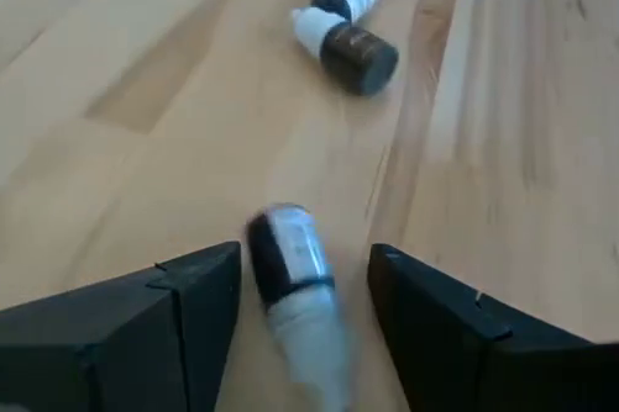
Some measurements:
Operator: sideways and vertical correction to aim the gripper at the white cap at (313, 21)?
Robot: Depth aside, aligning with the white cap at (313, 21) needs a move of 5 mm right and 63 mm up.
Operator: Along the gripper's pointing direction, how far is the fingertip plane from the white cap at (313, 21)?
Robot: The forward offset of the white cap at (313, 21) from the gripper's fingertips along the gripper's pointing direction is 74 mm.
